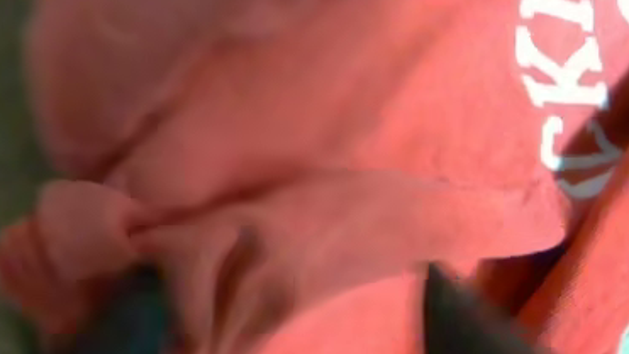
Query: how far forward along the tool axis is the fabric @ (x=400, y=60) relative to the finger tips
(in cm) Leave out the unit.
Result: 6
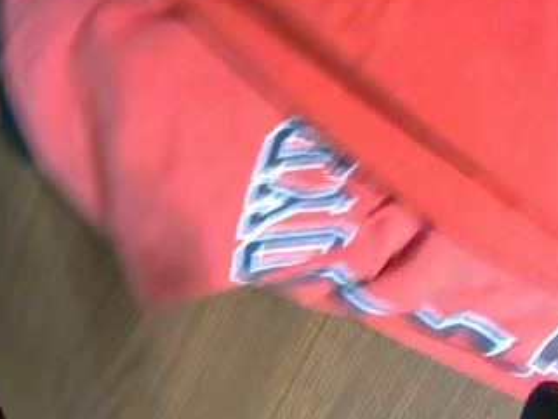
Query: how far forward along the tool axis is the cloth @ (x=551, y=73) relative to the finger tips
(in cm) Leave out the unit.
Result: 15
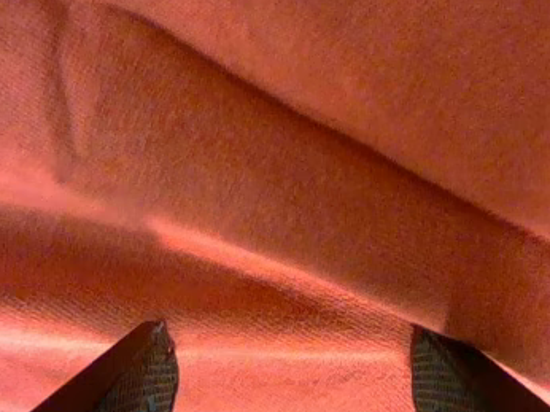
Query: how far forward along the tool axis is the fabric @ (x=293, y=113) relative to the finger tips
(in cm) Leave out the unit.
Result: 1
